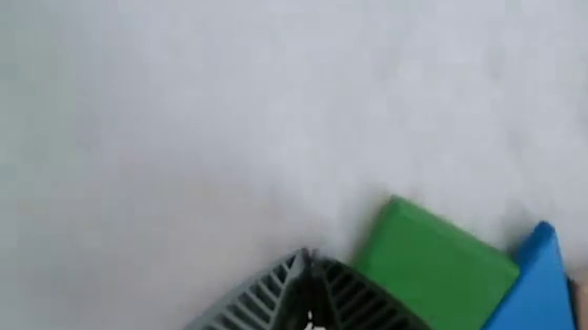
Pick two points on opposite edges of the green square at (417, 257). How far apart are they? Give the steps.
Physical span ≈ 3.6 cm
Opposite edges: (373, 226), (492, 311)
Span in pixels = sqrt((492 - 373)^2 + (311 - 226)^2) = 146 px
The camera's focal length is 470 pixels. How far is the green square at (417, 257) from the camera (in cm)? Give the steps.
Distance = focal length * physical span / span in pixels = 470 * 3.6 / 146 = 11.6 cm
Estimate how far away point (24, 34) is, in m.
0.112
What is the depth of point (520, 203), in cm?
12.1
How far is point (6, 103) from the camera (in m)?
0.115
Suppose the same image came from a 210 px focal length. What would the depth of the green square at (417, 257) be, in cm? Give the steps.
Distance = focal length * physical span / span in pixels = 210 * 3.6 / 146 = 5.2 cm
